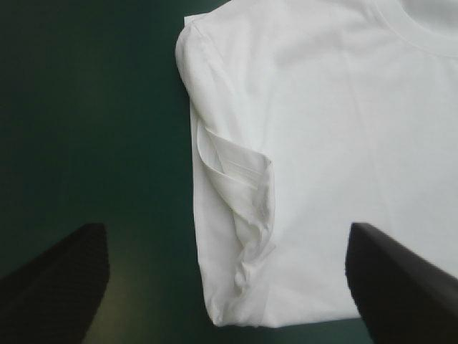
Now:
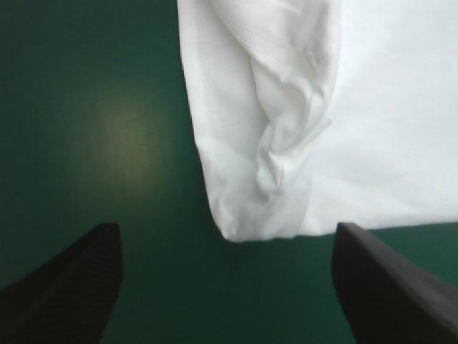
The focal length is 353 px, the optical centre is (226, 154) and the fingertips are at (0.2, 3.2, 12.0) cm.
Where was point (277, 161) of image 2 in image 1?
[246, 267]
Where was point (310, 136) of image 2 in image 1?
[264, 253]
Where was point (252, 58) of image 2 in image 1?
[233, 211]
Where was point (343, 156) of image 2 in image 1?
[287, 271]
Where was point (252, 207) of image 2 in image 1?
[232, 299]
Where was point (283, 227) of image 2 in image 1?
[252, 315]
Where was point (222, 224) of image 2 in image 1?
[213, 316]
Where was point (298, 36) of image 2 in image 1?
[256, 200]
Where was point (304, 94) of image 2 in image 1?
[259, 229]
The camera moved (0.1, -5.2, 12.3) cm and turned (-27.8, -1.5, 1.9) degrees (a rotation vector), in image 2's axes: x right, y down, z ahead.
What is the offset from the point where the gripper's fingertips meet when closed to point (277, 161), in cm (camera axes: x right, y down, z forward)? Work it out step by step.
Match in image 1: (246, 267)
Lens distortion: small
Without the rotation = (246, 267) rotated by (27.8, 1.5, -1.9) degrees = (255, 91)
Shift in y = 91 − 161 = -70 px
Pixels from centre = 91 − 154 = -63 px
Depth = (focal length × move down − pixels from centre × move ahead) / shift = (353 × (-5.2) − (-63) × 12.3) / (-70) = (-1835.6 − (-774.9)) / (-70) = -1060.7 / (-70) = 15.2 cm
Right of the camera = (x − centre x) × depth / focal length = (277 − 226) × 15.2 / 353 = 2.2 cm
Down from the camera = (y − centre y) × depth / focal length = (161 − 154) × 15.2 / 353 = 0.3 cm
From the fingertips = (right, down, depth) − fingertips = (2.2, 0.3, 15.2) − (0.2, 3.2, 12.0) = (2.0, -2.9, 3.2) cm
Would closing now pinch that exact spot? no
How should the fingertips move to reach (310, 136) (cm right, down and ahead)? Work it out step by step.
Match in image 1: (264, 253)
Lens distortion: small
Without the rotation = (264, 253) rotated by (27.8, 1.5, -1.9) degrees = (273, 77)
Shift in y = 77 − 136 = -59 px
Pixels from centre = 77 − 154 = -77 px
Depth = (focal length × move down − pixels from centre × move ahead) / shift = (353 × (-5.2) − (-77) × 12.3) / (-59) = (-1835.6 − (-947.1)) / (-59) = -888.5 / (-59) = 15.1 cm
Right of the camera = (x − centre x) × depth / focal length = (310 − 226) × 15.1 / 353 = 3.6 cm
Down from the camera = (y − centre y) × depth / focal length = (136 − 154) × 15.1 / 353 = -0.8 cm
From the fingertips = (right, down, depth) − fingertips = (3.6, -0.8, 15.1) − (0.2, 3.2, 12.0) = (3.4, -4.0, 3.1) cm
Would closing now pinch that exact spot? no
